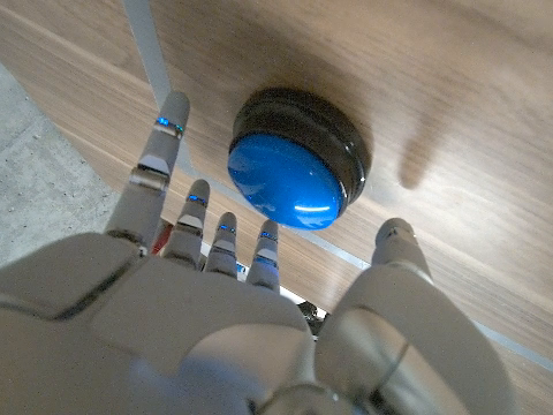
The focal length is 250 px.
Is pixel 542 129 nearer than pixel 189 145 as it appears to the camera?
Yes

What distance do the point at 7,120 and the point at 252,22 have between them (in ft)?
1.207

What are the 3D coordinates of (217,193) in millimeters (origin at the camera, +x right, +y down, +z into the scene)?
(-66, -15, 280)

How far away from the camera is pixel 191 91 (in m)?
0.172

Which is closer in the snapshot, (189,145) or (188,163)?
(189,145)

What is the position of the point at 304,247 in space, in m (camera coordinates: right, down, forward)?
(0.031, 0.041, 0.284)

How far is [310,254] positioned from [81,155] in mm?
411

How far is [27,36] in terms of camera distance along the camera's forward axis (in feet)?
0.693

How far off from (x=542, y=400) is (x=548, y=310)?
0.250 metres

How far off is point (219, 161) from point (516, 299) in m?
0.245

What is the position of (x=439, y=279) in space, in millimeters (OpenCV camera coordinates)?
(132, 54, 209)

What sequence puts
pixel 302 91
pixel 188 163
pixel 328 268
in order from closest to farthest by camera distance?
pixel 302 91 < pixel 188 163 < pixel 328 268

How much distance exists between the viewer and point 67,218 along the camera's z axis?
45.5 centimetres

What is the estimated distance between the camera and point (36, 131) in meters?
0.342

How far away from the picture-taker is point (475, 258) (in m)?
0.172

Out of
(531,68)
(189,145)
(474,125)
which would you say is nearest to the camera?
(531,68)

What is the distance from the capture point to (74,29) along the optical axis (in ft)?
0.583

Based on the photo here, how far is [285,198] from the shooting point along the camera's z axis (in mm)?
148

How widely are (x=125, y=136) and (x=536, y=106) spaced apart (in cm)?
31.7

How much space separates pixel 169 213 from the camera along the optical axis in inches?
17.50

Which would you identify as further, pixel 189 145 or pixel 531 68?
pixel 189 145

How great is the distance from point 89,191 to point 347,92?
52.5 centimetres

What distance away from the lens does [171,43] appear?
5.85 inches
